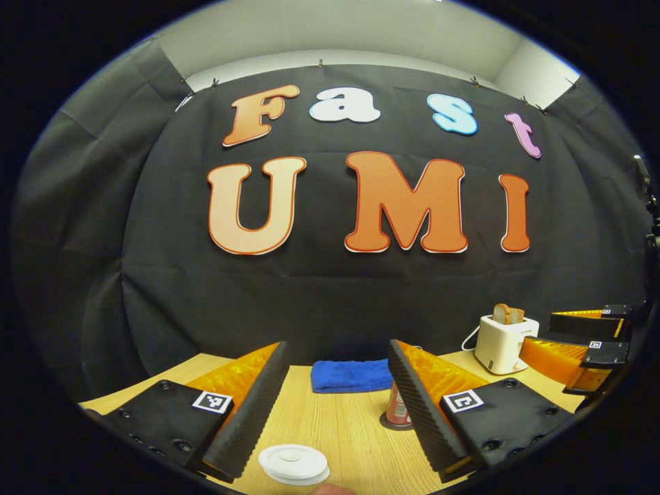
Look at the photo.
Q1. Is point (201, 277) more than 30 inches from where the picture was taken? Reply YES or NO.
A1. NO

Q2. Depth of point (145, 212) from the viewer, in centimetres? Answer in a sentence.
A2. The range from the camera to point (145, 212) is 54.9 centimetres.

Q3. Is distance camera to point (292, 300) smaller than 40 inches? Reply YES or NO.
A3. YES

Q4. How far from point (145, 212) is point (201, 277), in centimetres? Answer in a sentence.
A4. Taking depth into account, point (201, 277) and point (145, 212) are 34.3 centimetres apart.

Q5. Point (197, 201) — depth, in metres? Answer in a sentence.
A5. Point (197, 201) sits 0.609 metres from the camera.

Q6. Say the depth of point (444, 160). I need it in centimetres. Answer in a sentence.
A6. Measured from the camera, point (444, 160) is 56.2 centimetres away.

